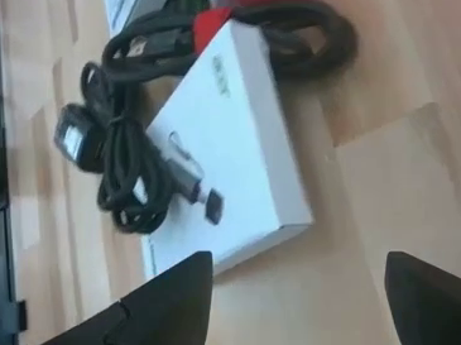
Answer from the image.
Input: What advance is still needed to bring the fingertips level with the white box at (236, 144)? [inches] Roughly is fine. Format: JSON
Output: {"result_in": 2}
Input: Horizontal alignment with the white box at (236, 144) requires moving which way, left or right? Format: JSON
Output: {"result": "left"}
